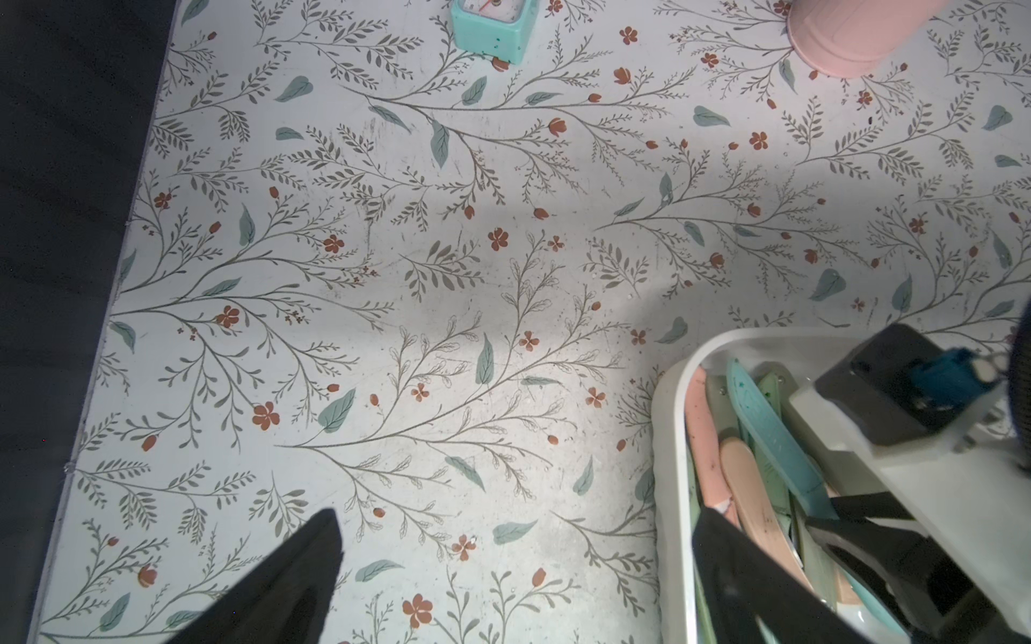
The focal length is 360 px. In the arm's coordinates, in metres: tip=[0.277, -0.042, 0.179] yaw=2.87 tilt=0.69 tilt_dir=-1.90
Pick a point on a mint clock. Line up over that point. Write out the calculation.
Mint clock: pixel (495, 23)
Going straight down, the gripper lands at: (504, 450)
Error right in the image: about -0.009 m
Error up in the image: about 0.303 m
Image right, in the arm's axes = (cos(yaw), sin(yaw)) = (cos(2.87), sin(2.87)) = (-0.963, 0.268)
Image up, in the arm's axes = (-sin(yaw), cos(yaw)) = (-0.268, -0.963)
Move = error right * image right + error up * image up = -0.009 * (-0.963, 0.268) + 0.303 * (-0.268, -0.963) = (-0.073, -0.294) m
Target = tip + move = (0.277, -0.042) + (-0.073, -0.294) = (0.204, -0.336) m
Length of the move = sqrt((-0.073)^2 + (-0.294)^2) = 0.303 m
Already lined up (within 0.02 m)? 0.303 >= 0.02, so no
